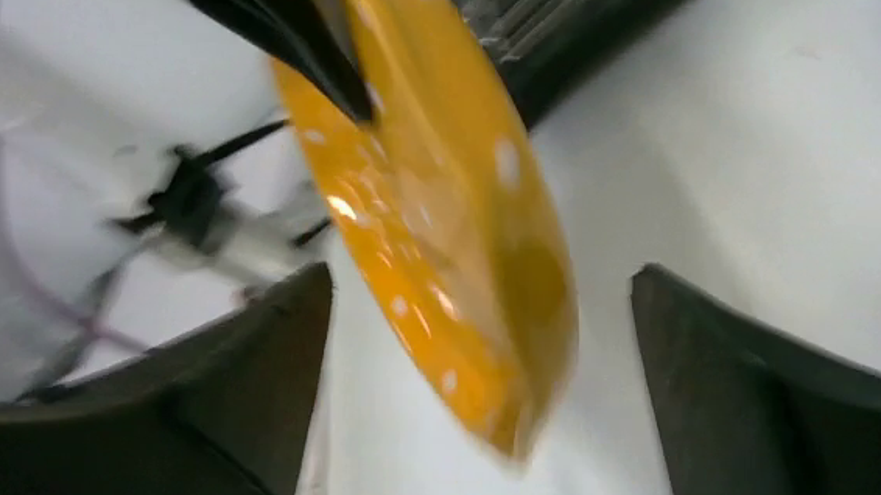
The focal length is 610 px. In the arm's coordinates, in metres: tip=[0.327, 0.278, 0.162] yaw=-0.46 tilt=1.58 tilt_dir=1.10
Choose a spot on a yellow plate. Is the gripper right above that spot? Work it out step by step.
Yellow plate: at (477, 224)
Where the gripper would land: (505, 292)
Error right in the picture ≈ 0.005 m, after correcting for the viewing angle (in raw pixels, the point is left of the landing spot)
Error up in the picture ≈ 0.009 m
Picture right, in the arm's axes = (cos(yaw), sin(yaw)) = (cos(-0.46), sin(-0.46)) = (0.896, -0.444)
Picture up, in the arm's axes = (-sin(yaw), cos(yaw)) = (0.444, 0.896)
Move = error right × picture right + error up × picture up = 0.005 × (0.896, -0.444) + 0.009 × (0.444, 0.896) = (0.008, 0.006) m
Goal = tip + move = (0.327, 0.278) + (0.008, 0.006) = (0.335, 0.284) m
Length of the move = √(0.008² + 0.006²) = 0.010 m
Lined up (within 0.02 m)? 0.010 < 0.02, so yes
